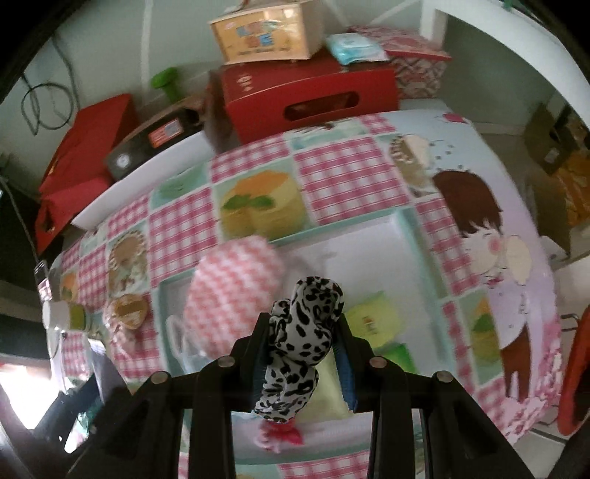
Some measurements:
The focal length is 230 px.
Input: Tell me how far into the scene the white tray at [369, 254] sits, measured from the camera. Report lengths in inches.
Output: 9.4in
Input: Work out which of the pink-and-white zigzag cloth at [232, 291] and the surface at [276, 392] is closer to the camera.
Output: the surface at [276, 392]
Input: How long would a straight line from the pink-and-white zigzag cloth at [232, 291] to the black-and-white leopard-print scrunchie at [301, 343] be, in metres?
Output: 0.145m
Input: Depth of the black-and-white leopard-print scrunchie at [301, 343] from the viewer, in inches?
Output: 3.6in
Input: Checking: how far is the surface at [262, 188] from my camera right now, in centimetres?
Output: 28.4cm
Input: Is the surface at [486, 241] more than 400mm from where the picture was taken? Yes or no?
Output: no
